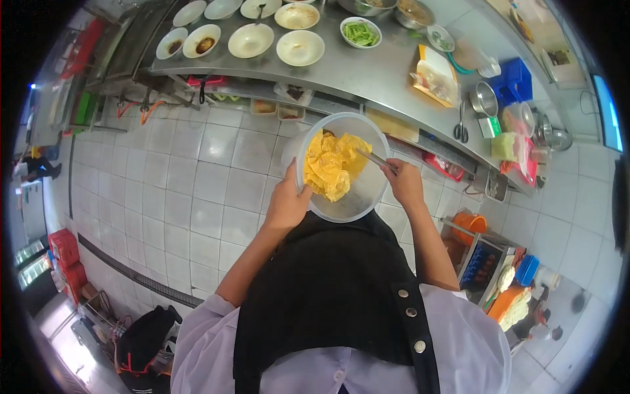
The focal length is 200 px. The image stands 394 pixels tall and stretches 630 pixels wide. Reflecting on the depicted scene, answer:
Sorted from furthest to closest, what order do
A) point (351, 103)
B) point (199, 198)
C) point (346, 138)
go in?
point (199, 198)
point (351, 103)
point (346, 138)

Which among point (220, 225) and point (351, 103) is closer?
point (351, 103)

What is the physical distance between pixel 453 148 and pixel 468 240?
92.6 cm

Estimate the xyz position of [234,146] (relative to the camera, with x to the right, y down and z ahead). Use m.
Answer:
(-0.655, -0.445, 1.409)

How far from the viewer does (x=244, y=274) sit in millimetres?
375

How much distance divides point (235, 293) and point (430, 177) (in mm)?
1783

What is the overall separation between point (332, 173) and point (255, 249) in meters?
0.366

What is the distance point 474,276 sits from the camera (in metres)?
1.140

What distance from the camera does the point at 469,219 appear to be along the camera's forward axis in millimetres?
1598

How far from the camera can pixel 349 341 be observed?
17.0 cm

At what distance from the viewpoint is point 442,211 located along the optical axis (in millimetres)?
1725

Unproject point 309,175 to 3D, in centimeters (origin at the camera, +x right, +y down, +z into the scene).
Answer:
(-3.3, -9.3, 64.3)

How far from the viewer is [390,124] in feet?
3.106

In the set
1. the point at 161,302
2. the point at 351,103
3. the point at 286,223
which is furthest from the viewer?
the point at 161,302

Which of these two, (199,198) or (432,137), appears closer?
(432,137)

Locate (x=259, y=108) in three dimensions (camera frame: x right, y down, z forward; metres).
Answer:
(-0.388, -0.617, 1.145)

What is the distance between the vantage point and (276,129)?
1.388m

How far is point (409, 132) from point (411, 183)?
65.1 centimetres

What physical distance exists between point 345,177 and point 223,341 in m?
0.592

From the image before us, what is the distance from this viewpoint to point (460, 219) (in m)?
1.671

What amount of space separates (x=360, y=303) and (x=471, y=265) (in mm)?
1485

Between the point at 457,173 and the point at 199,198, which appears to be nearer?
the point at 457,173

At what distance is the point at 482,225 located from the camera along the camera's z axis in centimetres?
140.6
